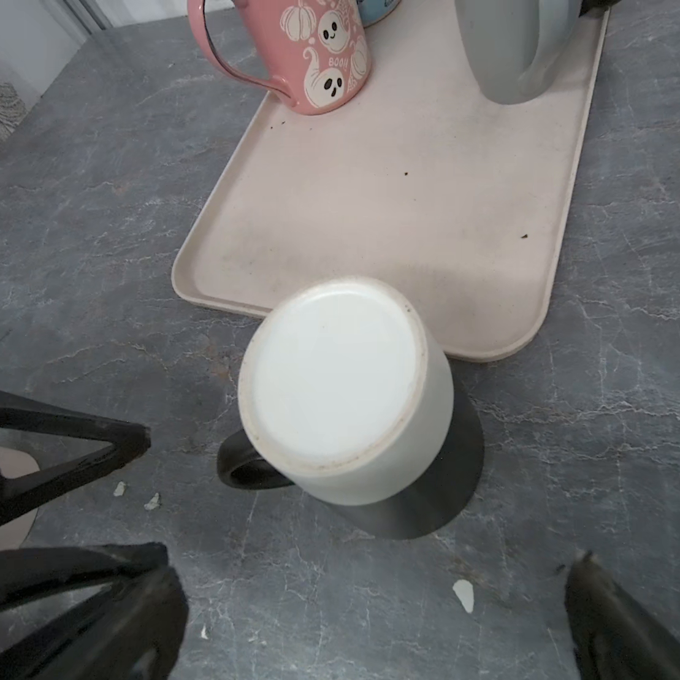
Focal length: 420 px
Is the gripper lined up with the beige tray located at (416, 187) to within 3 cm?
No.
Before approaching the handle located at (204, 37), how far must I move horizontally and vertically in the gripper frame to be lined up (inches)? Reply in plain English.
The in-plane displacement from the gripper axis to the handle located at (204, 37) amounts to 4.3 in left and 5.5 in up.
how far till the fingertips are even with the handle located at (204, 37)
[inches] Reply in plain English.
The approach-axis offset between the TCP and the handle located at (204, 37) is 10.9 in.
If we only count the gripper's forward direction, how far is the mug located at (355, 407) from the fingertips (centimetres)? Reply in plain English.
The fingertips would come level with the mug located at (355, 407) after a forward move of 5.3 cm.
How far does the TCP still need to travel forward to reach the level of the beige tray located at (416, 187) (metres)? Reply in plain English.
The forward distance from the fingertips along the gripper's axis to the beige tray located at (416, 187) is 0.249 m.
